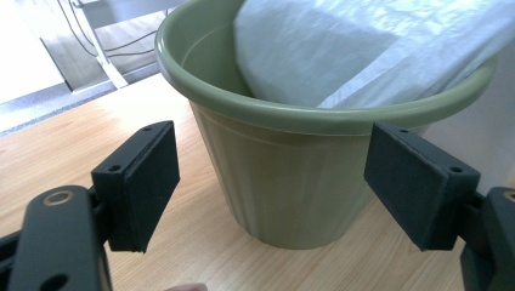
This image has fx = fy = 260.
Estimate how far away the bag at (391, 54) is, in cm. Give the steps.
Actual size ≈ 18.5 cm
Edges: (237, 54), (493, 54)
Size in the image = 493 - 237 = 256 px
Depth = focal length · actual size / size in the image = 260 · 18.5 / 256 = 18.8 cm
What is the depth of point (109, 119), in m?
0.422
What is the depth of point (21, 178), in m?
0.343
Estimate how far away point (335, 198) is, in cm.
18.2
